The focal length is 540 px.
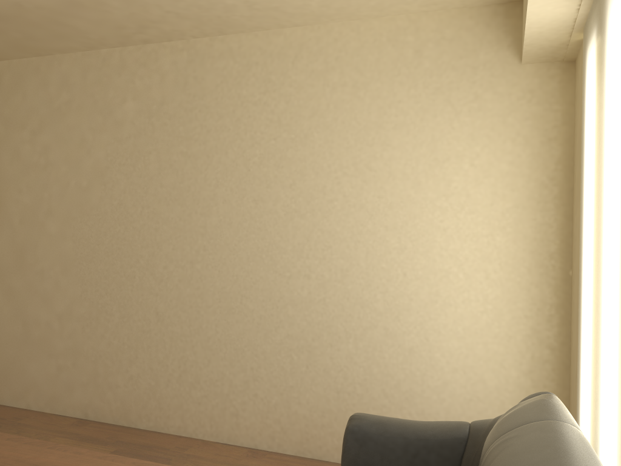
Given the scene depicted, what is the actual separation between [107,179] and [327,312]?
211 centimetres

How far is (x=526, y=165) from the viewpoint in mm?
3283

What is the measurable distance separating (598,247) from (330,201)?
6.05 ft

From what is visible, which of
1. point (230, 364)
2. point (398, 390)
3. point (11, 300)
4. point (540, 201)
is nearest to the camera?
point (540, 201)

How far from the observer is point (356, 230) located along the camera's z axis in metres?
3.62

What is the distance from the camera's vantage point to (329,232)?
3.69 metres

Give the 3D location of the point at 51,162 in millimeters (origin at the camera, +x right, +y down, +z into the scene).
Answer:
(-2192, -592, 4547)

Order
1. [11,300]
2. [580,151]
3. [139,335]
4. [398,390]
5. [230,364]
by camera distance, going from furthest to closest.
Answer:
[11,300], [139,335], [230,364], [398,390], [580,151]

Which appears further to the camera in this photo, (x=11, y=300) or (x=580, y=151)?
(x=11, y=300)

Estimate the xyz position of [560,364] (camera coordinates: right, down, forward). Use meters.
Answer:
(1.47, 0.77, 3.17)

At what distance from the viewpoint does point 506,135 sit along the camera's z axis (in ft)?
10.9

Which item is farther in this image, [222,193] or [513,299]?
[222,193]

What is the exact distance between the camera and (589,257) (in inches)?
94.6

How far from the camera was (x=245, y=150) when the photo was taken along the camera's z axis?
3.93m

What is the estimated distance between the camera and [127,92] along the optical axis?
14.2 ft

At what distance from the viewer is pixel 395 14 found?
360 cm

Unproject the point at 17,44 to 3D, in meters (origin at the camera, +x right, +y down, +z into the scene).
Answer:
(-2.39, -1.54, 4.39)

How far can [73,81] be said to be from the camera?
4512 millimetres

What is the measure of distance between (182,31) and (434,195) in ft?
7.30

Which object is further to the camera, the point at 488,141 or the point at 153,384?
the point at 153,384

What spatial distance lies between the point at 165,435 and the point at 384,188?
95.3 inches

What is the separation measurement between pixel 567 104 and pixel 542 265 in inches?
38.4

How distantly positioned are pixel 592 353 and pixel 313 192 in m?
2.04
